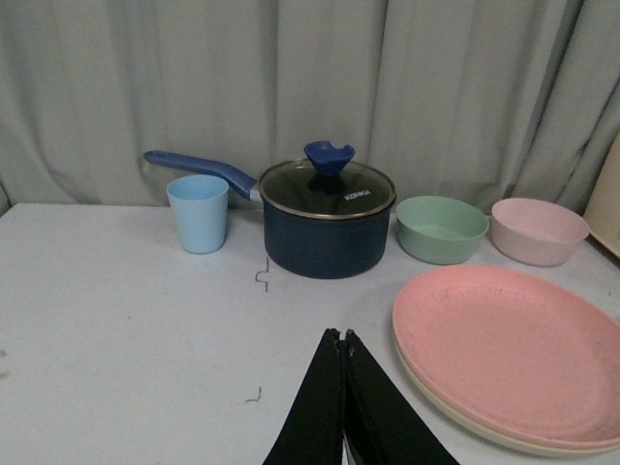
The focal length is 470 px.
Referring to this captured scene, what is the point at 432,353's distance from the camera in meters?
0.45

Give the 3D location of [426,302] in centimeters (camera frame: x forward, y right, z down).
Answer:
(50.6, 12.5, 7.5)

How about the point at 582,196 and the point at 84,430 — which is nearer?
the point at 84,430

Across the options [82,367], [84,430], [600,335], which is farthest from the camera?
[600,335]

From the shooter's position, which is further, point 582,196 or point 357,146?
point 582,196

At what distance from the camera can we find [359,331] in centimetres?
48.6

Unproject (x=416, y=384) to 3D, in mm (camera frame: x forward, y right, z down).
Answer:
(394, 89, 128)

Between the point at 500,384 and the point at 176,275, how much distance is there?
0.37m

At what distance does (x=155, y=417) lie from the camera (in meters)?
0.38

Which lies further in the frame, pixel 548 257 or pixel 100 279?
pixel 548 257

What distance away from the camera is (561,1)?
53.2 centimetres

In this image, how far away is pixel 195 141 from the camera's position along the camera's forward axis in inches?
24.53

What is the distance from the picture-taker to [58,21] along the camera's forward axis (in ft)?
1.72

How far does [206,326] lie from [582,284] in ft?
1.49

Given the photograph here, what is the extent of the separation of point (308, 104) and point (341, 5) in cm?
12.2

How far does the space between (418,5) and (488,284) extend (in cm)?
32.3

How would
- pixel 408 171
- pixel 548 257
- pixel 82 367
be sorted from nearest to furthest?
pixel 82 367 → pixel 548 257 → pixel 408 171

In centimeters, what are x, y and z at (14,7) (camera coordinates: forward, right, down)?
(52.4, -34.4, -26.2)

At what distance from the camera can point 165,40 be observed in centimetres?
54.4

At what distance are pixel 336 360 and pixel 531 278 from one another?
1.622 feet

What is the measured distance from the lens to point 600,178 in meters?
0.64

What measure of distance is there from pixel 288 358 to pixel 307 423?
38.7 centimetres

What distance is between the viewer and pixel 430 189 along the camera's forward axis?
67.8 centimetres
